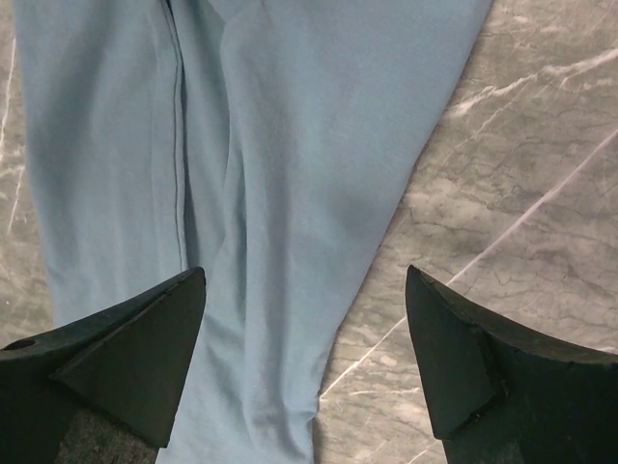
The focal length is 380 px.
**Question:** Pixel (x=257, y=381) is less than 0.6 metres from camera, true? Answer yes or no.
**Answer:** yes

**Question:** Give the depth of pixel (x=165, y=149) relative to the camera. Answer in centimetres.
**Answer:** Close to 22.6 centimetres.

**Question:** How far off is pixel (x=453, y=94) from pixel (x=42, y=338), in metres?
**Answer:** Looks like 0.179 metres.

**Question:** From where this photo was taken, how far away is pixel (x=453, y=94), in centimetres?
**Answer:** Approximately 17.8 centimetres.

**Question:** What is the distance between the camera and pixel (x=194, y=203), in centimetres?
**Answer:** 23.4 centimetres, roughly.

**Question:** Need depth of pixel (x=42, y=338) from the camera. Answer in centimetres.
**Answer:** Close to 8.0 centimetres.

